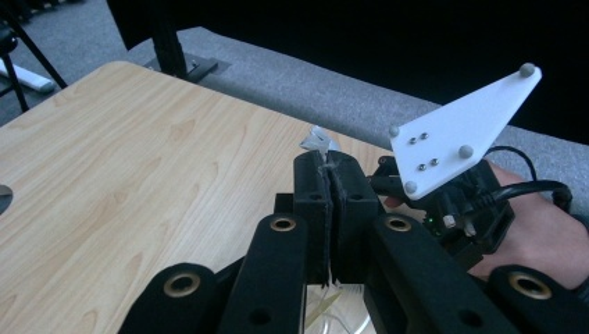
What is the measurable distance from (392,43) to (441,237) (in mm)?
951

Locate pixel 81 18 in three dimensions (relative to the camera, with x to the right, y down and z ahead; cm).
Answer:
(-121.5, -84.5, 170.2)

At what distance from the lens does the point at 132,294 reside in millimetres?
239

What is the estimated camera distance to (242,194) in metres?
0.304

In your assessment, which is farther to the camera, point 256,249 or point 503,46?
point 503,46

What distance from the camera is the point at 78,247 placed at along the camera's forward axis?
261mm

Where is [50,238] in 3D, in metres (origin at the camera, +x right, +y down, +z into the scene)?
(-0.217, 0.063, 0.265)

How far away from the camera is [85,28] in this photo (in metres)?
1.637

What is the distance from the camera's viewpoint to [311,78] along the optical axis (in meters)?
1.435

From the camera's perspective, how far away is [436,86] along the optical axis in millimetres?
1032

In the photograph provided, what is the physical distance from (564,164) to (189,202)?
4.889ft

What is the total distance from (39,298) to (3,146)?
7.79 inches

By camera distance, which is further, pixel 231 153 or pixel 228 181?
pixel 231 153

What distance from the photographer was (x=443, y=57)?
0.951 m

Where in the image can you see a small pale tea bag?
(317, 139)

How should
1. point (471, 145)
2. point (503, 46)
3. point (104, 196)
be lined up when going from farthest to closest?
point (503, 46), point (104, 196), point (471, 145)

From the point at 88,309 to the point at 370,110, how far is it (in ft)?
4.042

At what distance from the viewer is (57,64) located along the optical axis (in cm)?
141.7
